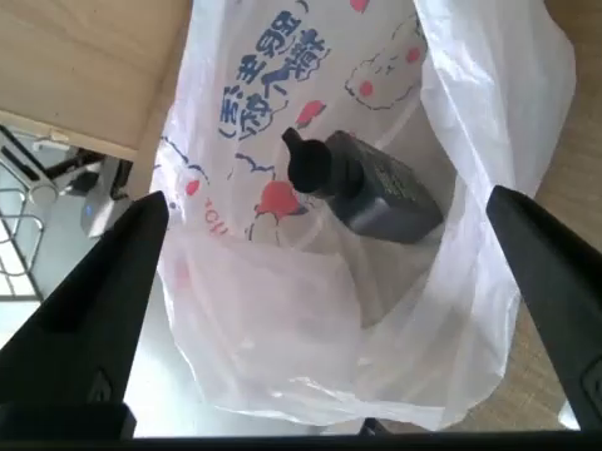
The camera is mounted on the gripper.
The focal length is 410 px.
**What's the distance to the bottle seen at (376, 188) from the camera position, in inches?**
~9.2 inches

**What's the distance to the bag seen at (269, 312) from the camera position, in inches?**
~12.5 inches

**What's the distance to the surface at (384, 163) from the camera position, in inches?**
~10.3 inches

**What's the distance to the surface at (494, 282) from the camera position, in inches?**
~9.3 inches

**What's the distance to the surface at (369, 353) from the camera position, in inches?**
~11.9 inches

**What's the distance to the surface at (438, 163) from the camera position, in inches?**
~12.3 inches

